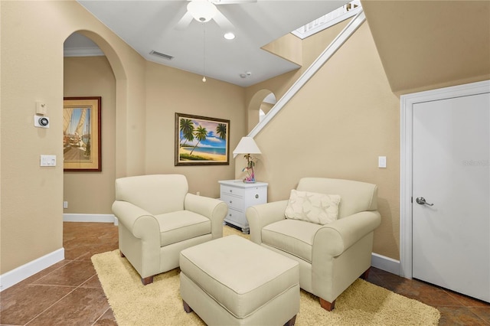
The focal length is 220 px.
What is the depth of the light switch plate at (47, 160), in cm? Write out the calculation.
Opposite edges: (40, 160), (56, 160)
Actual size ~ 16.7 cm
Size in the image = 56 - 40 = 16 px
Depth = focal length * actual size / size in the image = 220 * 16.7 / 16 = 229.6 cm
